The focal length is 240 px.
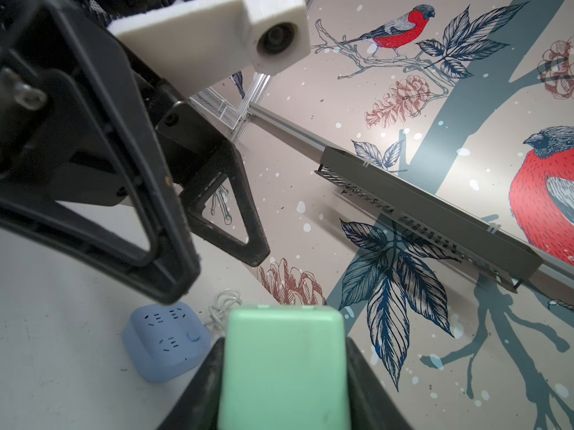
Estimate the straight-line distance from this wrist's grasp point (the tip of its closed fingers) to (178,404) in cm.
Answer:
4.1

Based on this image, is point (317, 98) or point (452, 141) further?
point (317, 98)

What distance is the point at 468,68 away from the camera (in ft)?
1.909

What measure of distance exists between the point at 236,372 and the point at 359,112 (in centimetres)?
72.3

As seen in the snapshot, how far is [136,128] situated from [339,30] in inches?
34.83

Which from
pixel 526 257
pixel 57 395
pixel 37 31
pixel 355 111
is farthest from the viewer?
pixel 355 111

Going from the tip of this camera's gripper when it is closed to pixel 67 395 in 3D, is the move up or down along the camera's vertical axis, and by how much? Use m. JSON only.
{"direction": "down", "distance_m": 0.119}

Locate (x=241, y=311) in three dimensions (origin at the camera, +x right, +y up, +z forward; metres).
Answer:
(-0.016, -0.031, 0.083)

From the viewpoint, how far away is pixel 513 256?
1.178ft

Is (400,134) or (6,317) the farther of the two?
(400,134)

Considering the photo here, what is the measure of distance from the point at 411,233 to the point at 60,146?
24.87 inches

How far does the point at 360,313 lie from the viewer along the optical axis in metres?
0.604

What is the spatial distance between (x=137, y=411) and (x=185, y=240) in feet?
0.991

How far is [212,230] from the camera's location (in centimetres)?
16.1

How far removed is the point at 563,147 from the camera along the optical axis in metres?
0.482

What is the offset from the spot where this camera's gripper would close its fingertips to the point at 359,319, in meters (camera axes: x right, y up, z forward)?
(0.180, -0.192, 0.506)

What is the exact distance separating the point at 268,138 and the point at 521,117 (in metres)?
0.640

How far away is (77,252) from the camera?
2.77 inches

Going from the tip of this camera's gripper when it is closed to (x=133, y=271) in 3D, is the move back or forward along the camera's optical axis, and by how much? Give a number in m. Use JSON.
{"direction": "back", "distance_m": 0.023}

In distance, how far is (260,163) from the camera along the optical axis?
814 millimetres

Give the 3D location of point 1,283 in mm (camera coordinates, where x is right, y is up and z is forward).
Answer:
(-348, -78, 291)

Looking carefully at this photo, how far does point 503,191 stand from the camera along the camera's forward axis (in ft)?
1.690

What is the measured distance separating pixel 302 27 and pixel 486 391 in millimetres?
662

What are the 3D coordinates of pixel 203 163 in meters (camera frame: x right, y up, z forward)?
(-0.059, 0.034, 0.168)

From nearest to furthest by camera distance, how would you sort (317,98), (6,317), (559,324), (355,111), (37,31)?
(37,31) → (6,317) → (559,324) → (355,111) → (317,98)

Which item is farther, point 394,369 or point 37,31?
point 394,369

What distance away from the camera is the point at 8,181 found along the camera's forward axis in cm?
7.0
